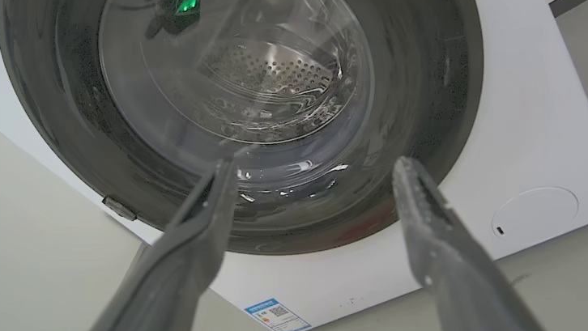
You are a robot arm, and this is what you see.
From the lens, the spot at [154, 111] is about 49.7 cm away.
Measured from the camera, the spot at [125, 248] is 147.3 cm away.
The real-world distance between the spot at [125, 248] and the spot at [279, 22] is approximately 128.8 cm.
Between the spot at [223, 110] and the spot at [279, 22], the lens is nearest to the spot at [279, 22].
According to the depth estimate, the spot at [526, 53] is 40.3 cm from the camera.
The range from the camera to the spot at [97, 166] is 50.6 cm.
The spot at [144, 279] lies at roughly 7.7 cm from the camera.
